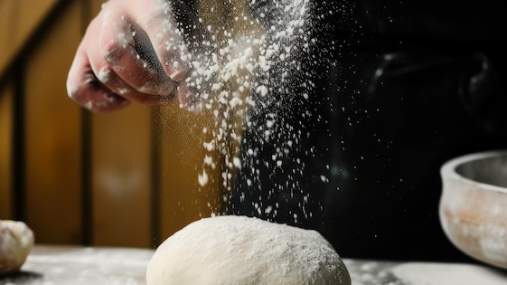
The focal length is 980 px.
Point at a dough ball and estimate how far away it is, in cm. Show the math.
Pixel: (248, 277)
Opposite edges: (146, 271), (349, 282)
Apparent span = sqrt((349 - 146)^2 + (282 - 271)^2) = 203 px
Real span: about 18.5 cm
Depth = focal length * real span / apparent span = 980 * 18.5 / 203 = 89.3 cm
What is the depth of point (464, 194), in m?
1.001
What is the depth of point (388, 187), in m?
1.154
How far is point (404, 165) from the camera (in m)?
1.155
